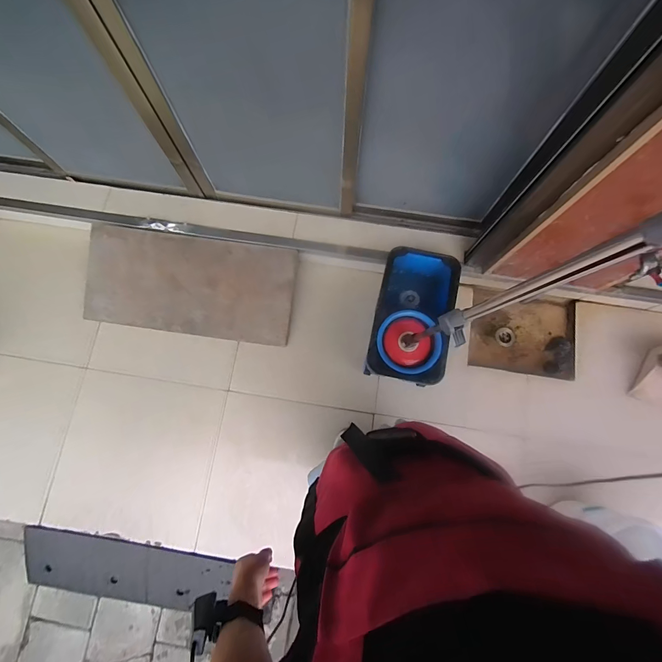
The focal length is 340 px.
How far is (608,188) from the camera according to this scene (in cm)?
80.2

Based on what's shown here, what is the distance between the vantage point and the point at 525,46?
1489mm

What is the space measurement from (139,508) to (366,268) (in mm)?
1195

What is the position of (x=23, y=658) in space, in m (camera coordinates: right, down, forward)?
(-0.917, 0.977, 1.012)

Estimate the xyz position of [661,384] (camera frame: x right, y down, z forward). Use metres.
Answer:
(1.232, 0.200, 1.267)

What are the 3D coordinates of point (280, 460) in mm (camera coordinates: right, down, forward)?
(-195, 499, 1306)

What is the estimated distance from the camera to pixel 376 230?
1.373 m

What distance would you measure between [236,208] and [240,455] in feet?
3.132

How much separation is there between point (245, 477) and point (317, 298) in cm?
72.8

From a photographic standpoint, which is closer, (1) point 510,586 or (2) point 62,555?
(1) point 510,586

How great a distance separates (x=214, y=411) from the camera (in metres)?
1.331

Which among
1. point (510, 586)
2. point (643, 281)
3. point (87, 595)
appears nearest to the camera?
point (510, 586)

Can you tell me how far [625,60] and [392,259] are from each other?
2.319 feet

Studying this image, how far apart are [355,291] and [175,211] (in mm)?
764

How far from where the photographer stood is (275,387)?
4.502 feet

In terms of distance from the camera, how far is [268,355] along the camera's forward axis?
1.388m

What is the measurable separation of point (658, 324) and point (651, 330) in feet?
0.098

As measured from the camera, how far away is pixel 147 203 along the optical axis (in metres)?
1.306

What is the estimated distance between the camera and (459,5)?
4.790 ft

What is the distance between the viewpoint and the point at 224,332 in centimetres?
138.1

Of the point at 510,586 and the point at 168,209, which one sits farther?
the point at 168,209

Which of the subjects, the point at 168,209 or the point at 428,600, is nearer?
the point at 428,600

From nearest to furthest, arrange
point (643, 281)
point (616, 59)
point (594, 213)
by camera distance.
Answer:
point (616, 59) → point (594, 213) → point (643, 281)
